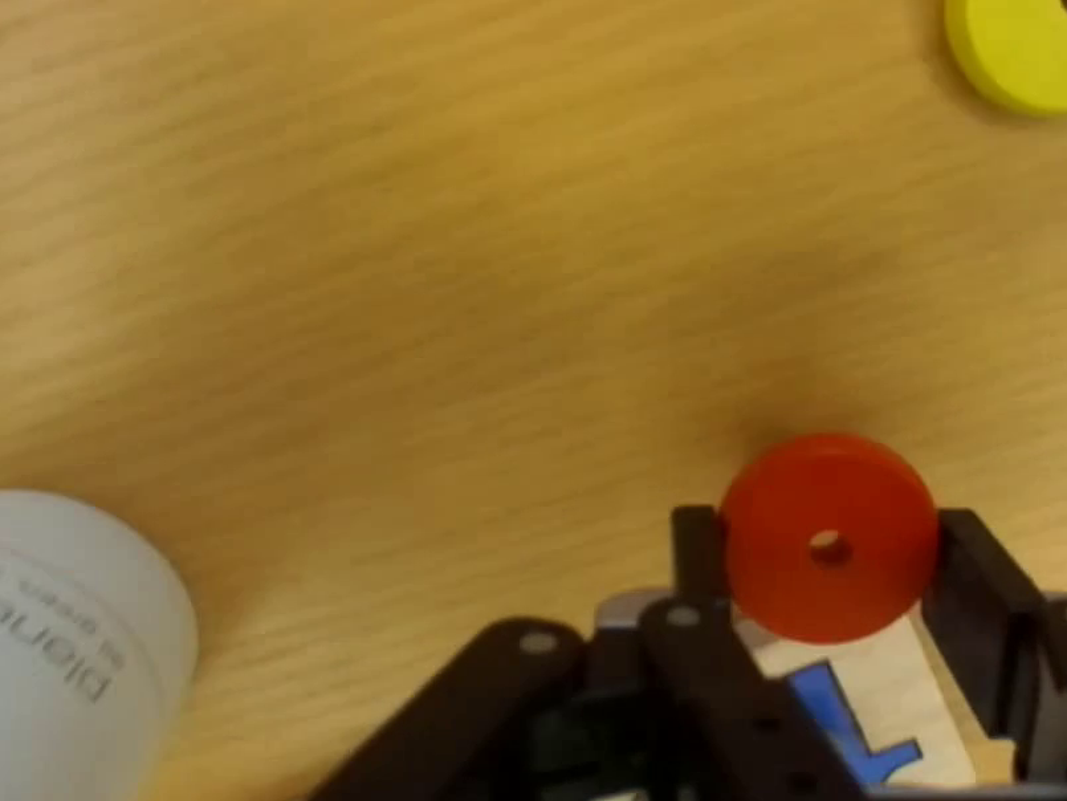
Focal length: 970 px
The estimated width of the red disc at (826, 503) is 3.4 centimeters.
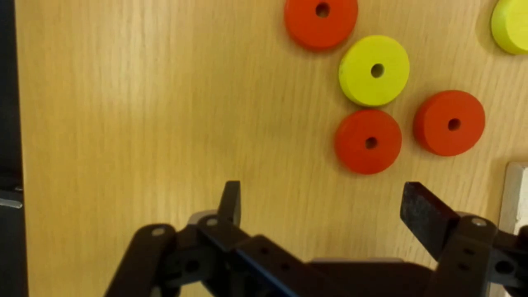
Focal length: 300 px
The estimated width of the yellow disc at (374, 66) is 3.6 centimeters.
